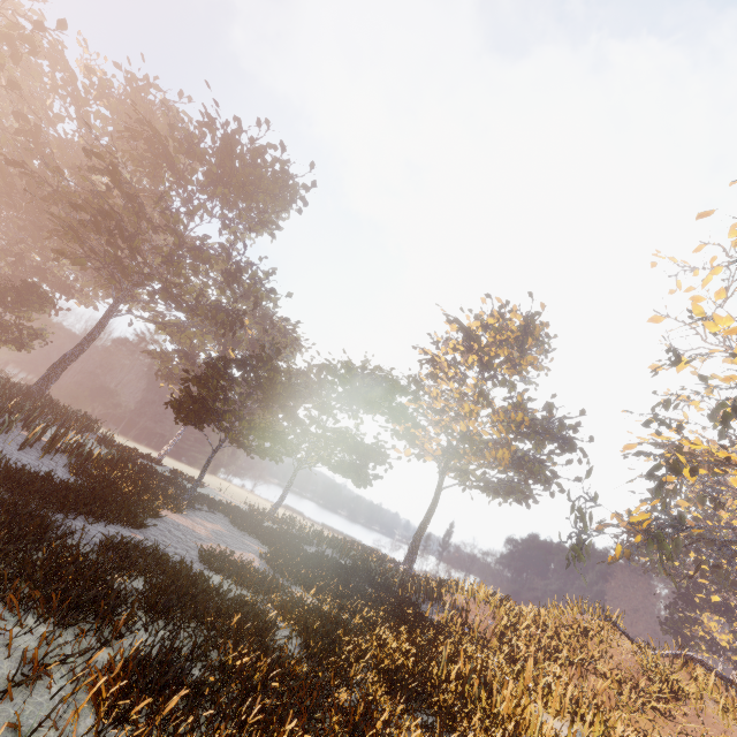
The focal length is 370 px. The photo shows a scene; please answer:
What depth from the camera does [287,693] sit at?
5.96 m

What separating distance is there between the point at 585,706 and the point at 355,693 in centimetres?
1280

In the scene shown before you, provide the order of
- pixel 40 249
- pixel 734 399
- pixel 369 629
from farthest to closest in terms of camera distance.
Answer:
pixel 40 249, pixel 734 399, pixel 369 629

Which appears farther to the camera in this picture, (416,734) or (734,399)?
(734,399)

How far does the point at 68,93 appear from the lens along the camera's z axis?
36.3 metres

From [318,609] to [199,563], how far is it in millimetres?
3862

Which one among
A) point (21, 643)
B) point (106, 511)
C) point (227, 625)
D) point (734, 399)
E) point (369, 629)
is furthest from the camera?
point (734, 399)

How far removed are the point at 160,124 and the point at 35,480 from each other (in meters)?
42.8

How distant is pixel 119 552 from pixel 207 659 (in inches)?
140

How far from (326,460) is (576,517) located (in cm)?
2030

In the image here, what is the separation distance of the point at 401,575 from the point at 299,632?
18.3 m

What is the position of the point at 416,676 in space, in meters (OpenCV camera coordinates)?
(1.29, 8.34, 9.98)

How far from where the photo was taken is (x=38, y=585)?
18.6 ft

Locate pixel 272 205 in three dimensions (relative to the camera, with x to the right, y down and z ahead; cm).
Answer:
(-846, -1433, 3241)

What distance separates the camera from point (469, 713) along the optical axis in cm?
905

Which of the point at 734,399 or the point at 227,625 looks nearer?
the point at 227,625

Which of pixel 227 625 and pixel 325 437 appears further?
pixel 325 437

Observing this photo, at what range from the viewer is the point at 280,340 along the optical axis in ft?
136

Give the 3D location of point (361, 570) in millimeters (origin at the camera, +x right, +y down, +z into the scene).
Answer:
(-441, 11920, 21734)

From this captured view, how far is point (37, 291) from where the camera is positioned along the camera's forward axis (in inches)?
1115

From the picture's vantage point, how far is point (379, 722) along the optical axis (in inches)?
251

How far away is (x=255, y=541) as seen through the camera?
690 inches

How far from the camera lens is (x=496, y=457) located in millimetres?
34656
